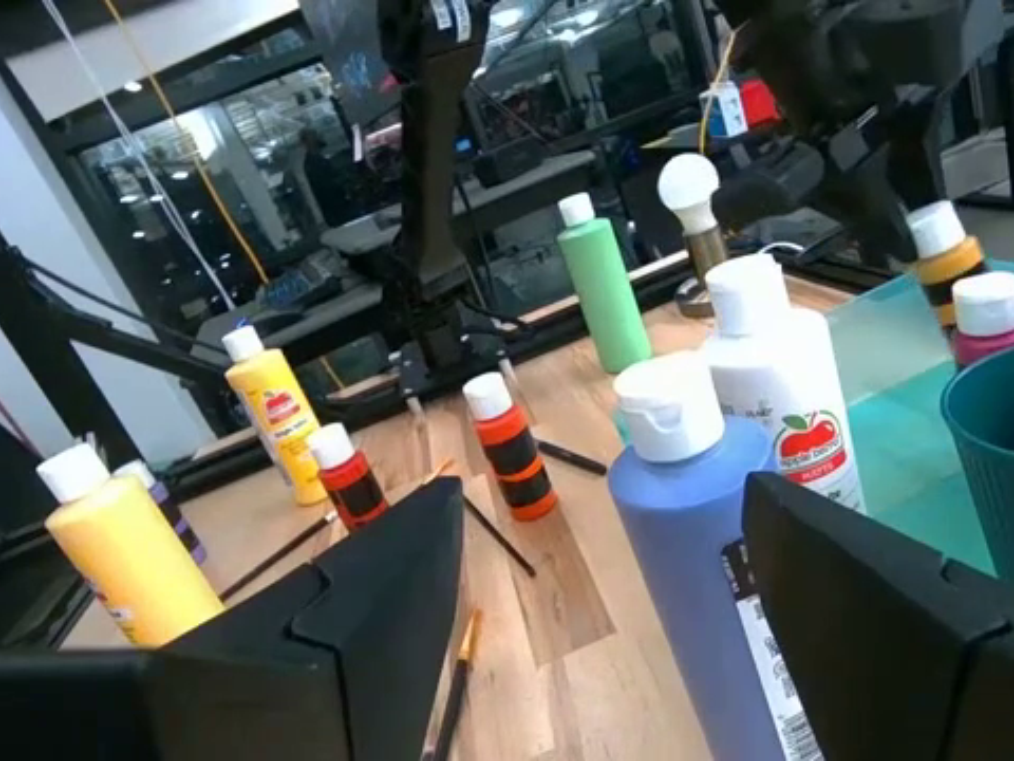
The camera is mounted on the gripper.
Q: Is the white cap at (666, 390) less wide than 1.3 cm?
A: no
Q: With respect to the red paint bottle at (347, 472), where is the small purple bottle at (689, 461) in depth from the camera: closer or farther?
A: closer
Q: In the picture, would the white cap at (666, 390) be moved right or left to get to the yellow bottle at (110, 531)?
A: left
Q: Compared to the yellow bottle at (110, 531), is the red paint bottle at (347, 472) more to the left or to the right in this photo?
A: right
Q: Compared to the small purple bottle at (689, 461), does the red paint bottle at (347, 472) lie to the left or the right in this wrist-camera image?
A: left
